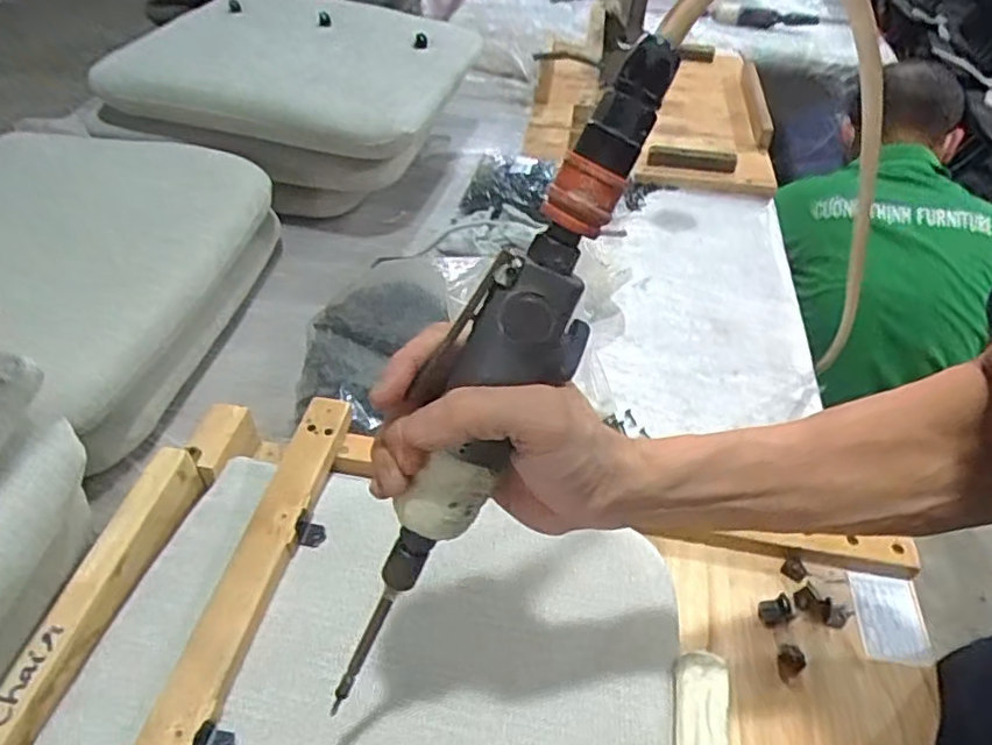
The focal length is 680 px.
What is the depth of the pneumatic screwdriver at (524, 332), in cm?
29.4
